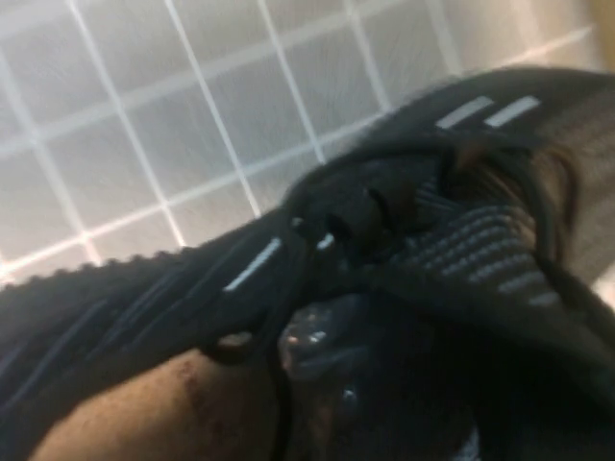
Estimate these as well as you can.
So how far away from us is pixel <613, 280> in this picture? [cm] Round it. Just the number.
31
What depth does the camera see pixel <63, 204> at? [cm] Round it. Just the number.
27
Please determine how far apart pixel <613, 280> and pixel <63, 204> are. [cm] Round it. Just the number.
28
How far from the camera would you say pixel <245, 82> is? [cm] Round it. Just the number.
27
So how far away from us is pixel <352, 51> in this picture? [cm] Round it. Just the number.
28
